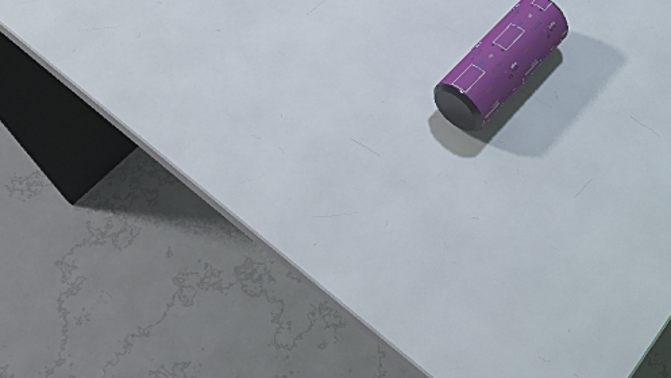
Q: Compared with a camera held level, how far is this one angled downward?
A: 63 deg
